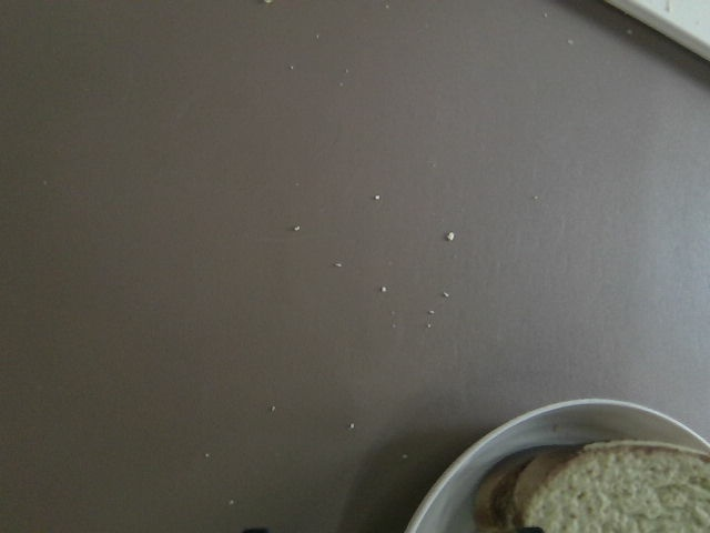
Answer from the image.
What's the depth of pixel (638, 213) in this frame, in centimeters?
26.1 cm

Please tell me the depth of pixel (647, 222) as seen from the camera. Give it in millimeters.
261 mm

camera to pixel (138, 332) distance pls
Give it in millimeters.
193 mm

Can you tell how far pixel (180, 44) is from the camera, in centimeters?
21.8 cm

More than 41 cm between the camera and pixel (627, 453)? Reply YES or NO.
NO

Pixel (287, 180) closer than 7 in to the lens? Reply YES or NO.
NO

